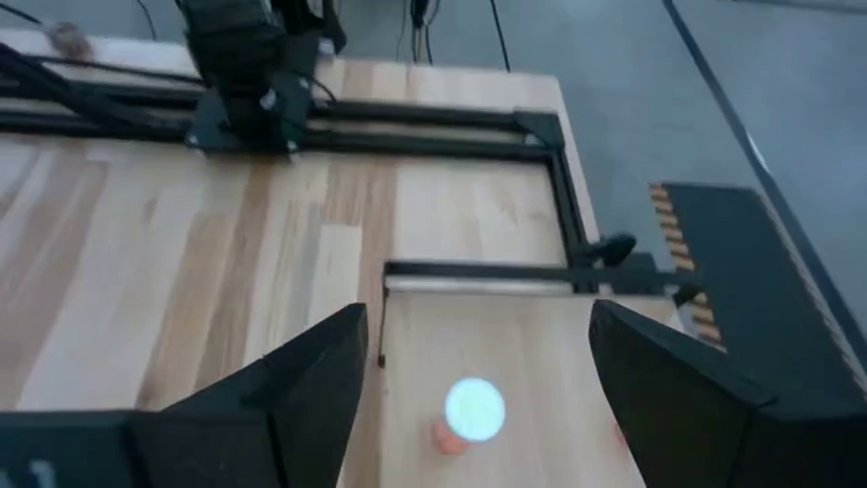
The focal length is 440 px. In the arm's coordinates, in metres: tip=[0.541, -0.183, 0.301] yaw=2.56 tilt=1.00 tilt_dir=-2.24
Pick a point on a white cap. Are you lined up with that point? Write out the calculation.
White cap: pixel (474, 399)
Where the gripper would land if it went straight down: (418, 450)
Offset right in the picture ≈ 0.019 m
Offset up in the picture ≈ 0.010 m
Picture right, in the arm's axes = (cos(yaw), sin(yaw)) = (cos(2.56), sin(2.56)) = (-0.836, 0.549)
Picture up, in the arm's axes = (-sin(yaw), cos(yaw)) = (-0.549, -0.836)
Move = offset right × picture right + offset up × picture up = 0.019 × (-0.836, 0.549) + 0.010 × (-0.549, -0.836) = (-0.021, 0.002) m
New position = tip + move = (0.541, -0.183) + (-0.021, 0.002) = (0.520, -0.181) m
Distance to move = √((-0.021)² + 0.002²) = 0.021 m
Lined up (within 0.02 m)? 0.021 ≥ 0.02, so no
